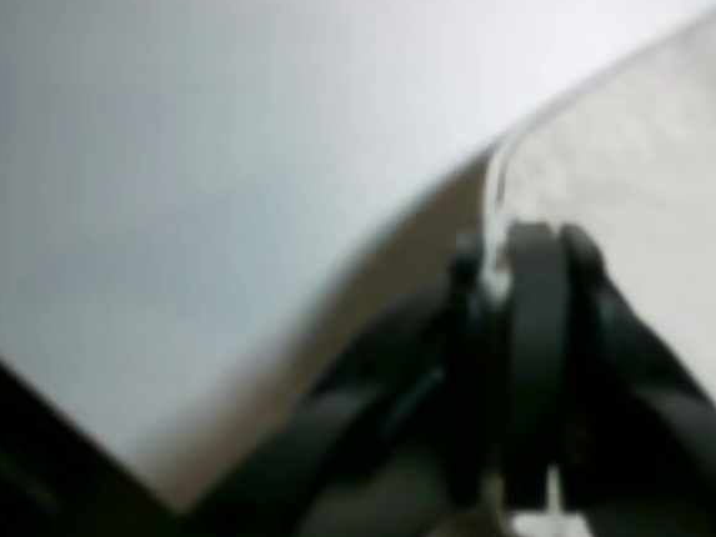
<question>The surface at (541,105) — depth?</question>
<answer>~0.138 m.</answer>
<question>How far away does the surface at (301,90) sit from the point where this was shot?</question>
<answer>~0.133 m.</answer>
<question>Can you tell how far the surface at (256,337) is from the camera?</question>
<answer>~0.128 m.</answer>
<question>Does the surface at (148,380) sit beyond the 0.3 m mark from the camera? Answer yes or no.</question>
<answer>No.</answer>
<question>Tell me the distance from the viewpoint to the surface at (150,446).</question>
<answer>~0.124 m.</answer>
